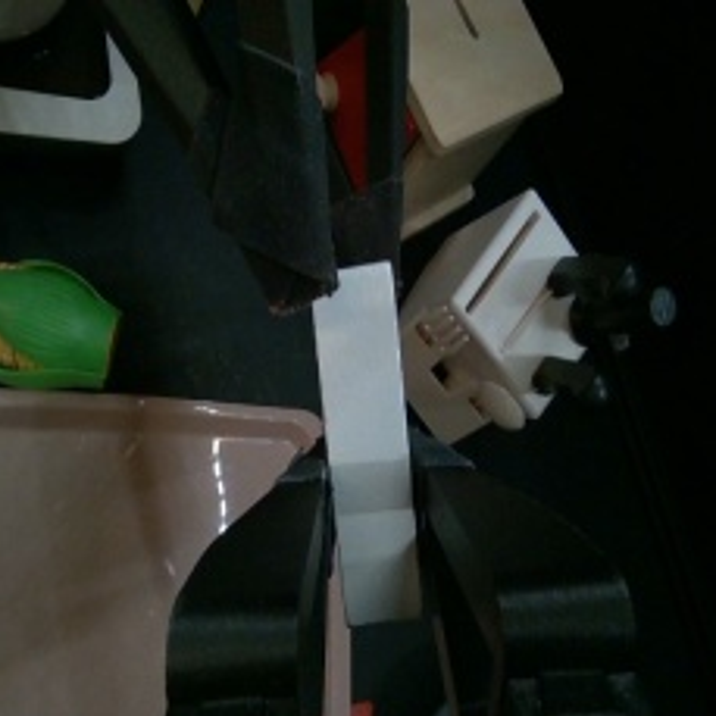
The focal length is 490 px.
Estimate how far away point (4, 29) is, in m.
0.23
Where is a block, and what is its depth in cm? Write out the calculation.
Location: (367, 423)
Endpoints: (329, 448), (407, 440)
Size in the image = √((407 - 329)² + (448 - 440)²) = 78 px
Actual size ≈ 1.9 cm
Distance from the camera = focal length × actual size / size in the image = 490 × 1.9 / 78 = 11.9 cm
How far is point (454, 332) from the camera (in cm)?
27.1
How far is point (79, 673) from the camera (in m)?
0.22
